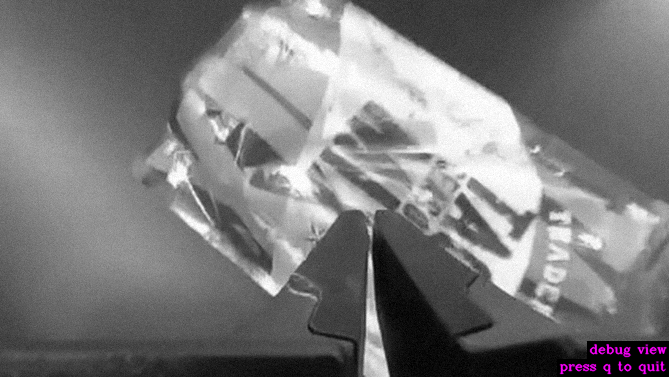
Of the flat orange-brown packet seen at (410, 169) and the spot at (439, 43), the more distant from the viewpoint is the spot at (439, 43).
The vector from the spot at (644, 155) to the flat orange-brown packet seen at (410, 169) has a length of 0.07 metres.
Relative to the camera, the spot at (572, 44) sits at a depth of 0.15 metres.
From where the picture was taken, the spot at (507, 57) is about 0.15 metres away.
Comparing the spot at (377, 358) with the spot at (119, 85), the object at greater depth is the spot at (119, 85).
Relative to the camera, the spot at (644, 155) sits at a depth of 0.14 metres.
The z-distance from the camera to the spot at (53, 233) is 0.14 metres.
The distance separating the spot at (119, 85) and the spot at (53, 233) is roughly 0.05 metres.
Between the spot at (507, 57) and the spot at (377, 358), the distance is 0.09 metres.
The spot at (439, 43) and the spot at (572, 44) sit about 0.04 metres from each other.
